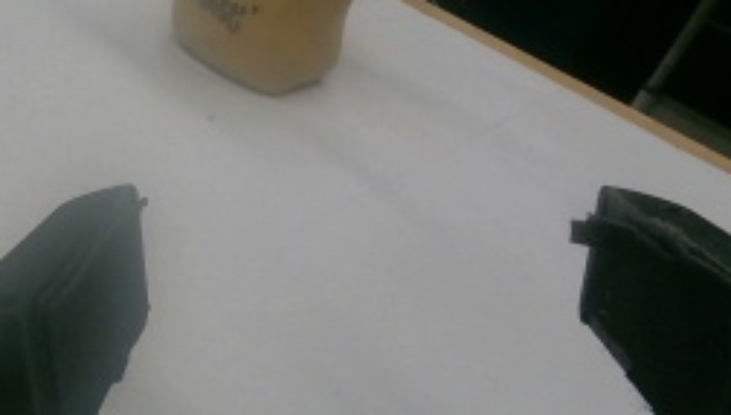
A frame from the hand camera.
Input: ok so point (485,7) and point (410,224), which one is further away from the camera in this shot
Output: point (485,7)
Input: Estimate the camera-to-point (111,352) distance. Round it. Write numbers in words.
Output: eight centimetres
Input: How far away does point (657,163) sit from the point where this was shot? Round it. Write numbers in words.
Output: thirty-eight centimetres
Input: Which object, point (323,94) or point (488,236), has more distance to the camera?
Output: point (323,94)
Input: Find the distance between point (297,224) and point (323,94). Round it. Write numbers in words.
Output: eleven centimetres
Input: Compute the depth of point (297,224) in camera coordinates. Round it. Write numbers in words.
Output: twenty-two centimetres
